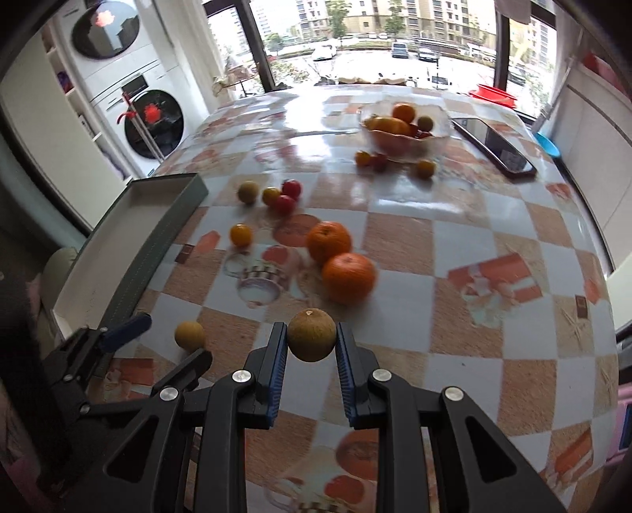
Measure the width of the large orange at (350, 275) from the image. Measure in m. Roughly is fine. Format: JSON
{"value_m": 0.04}

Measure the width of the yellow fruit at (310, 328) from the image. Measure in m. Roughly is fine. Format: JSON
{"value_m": 0.02}

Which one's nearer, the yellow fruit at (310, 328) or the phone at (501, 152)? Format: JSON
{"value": "yellow fruit"}

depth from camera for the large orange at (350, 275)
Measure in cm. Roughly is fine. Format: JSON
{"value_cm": 16}

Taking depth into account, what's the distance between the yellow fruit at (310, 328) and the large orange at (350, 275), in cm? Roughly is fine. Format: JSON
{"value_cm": 7}

